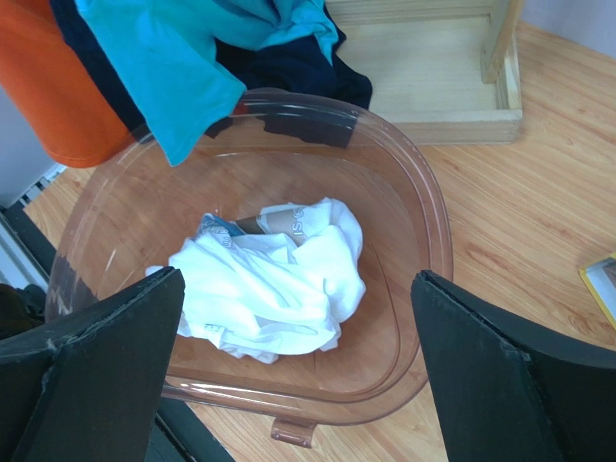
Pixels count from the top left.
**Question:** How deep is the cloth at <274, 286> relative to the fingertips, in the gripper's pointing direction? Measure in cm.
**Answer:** 14.2 cm.

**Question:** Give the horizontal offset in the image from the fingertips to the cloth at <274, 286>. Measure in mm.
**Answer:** Left: 22 mm.

